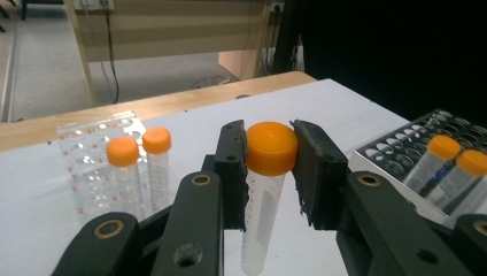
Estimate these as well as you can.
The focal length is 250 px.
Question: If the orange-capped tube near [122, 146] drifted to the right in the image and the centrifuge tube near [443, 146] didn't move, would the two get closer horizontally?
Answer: yes

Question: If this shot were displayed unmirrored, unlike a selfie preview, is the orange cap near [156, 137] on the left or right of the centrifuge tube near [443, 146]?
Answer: left

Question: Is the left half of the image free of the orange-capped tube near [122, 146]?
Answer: no

